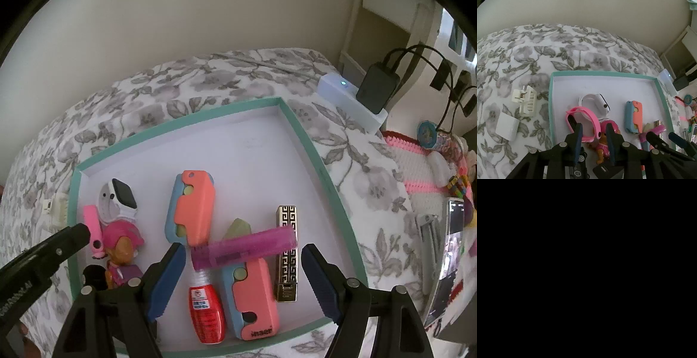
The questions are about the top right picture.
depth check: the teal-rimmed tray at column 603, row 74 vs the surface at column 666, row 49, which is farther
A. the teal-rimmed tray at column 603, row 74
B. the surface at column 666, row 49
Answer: B. the surface at column 666, row 49
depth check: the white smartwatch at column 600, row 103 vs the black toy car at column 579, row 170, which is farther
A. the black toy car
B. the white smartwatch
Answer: B. the white smartwatch
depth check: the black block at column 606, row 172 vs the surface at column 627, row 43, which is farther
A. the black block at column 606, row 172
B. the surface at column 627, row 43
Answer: B. the surface at column 627, row 43
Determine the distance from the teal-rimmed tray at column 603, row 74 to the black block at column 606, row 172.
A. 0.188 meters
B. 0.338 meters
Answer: A. 0.188 meters
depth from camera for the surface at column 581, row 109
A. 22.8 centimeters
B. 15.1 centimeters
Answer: B. 15.1 centimeters
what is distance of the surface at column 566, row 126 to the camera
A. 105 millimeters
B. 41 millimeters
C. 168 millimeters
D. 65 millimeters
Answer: C. 168 millimeters
